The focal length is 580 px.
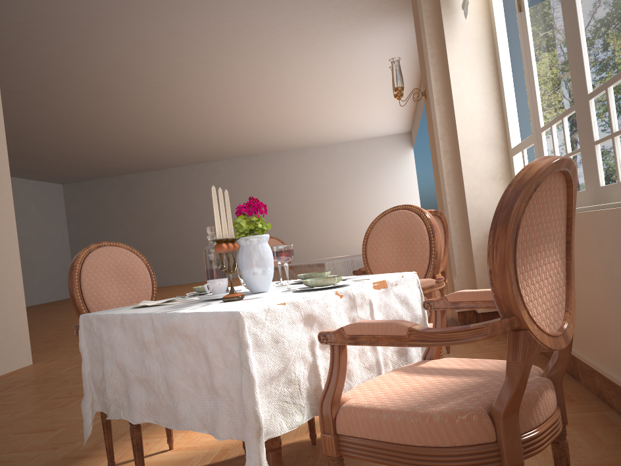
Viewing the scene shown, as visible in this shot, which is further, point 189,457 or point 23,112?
point 23,112

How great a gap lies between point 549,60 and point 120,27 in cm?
631

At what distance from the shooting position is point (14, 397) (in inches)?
160

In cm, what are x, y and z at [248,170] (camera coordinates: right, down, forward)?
(-209, -209, 1962)

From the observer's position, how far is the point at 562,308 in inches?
52.2

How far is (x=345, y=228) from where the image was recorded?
62.9 ft

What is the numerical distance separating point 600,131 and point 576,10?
0.56 meters

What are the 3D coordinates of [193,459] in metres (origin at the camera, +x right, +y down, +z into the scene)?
(-0.48, 0.92, 2.36)

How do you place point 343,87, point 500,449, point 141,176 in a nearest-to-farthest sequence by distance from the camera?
point 500,449 < point 343,87 < point 141,176

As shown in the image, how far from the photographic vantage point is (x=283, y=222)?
1945cm

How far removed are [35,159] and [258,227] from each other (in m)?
15.8

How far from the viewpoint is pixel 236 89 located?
449 inches

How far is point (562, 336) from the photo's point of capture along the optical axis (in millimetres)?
1259

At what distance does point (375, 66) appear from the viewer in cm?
1113

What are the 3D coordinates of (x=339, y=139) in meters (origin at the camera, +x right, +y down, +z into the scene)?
(0.91, -2.97, 18.63)

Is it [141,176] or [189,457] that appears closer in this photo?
[189,457]

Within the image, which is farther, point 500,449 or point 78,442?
point 78,442

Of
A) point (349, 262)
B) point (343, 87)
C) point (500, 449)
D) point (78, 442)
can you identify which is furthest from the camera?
point (343, 87)

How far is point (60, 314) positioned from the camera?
12.1 m

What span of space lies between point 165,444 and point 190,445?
0.44 feet

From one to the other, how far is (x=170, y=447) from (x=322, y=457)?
28.4 inches

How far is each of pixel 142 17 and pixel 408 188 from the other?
12594 millimetres

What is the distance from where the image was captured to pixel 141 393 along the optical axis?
162cm
